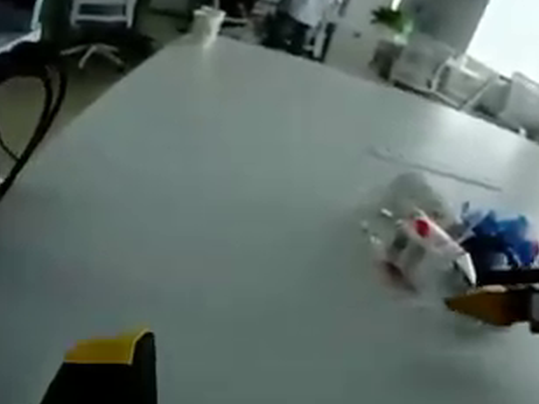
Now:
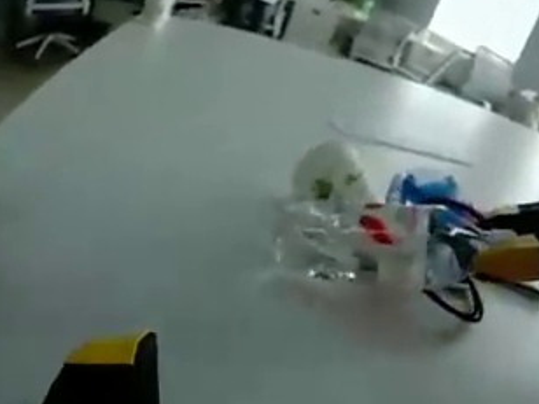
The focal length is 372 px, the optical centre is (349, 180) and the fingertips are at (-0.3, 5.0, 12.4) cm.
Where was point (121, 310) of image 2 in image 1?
[161, 310]
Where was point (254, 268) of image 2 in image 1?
[289, 280]
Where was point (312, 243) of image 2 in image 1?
[350, 256]
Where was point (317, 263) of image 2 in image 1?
[353, 274]
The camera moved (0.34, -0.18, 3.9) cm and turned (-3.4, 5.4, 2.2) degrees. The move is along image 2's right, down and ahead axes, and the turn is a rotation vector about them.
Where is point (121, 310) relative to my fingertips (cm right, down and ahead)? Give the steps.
Same point in image 1: (161, 310)
Lens distortion: too large to triangulate
Depth by eye ≈ 19.2 cm
Right of the camera ≈ -14.4 cm
Down from the camera ≈ 8.2 cm
From the fingertips = (right, down, depth) - fingertips = (-14.4, 8.2, 19.2) - (-0.3, 5.0, 12.4) = (-14.1, 3.2, 6.8) cm
Between the fingers? no
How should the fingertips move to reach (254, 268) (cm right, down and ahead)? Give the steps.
Same point in image 1: (289, 280)
Lens distortion: too large to triangulate
Depth by eye ≈ 27.6 cm
Right of the camera ≈ -7.4 cm
Down from the camera ≈ 6.8 cm
From the fingertips = (right, down, depth) - fingertips = (-7.4, 6.8, 27.6) - (-0.3, 5.0, 12.4) = (-7.1, 1.8, 15.2) cm
Between the fingers? no
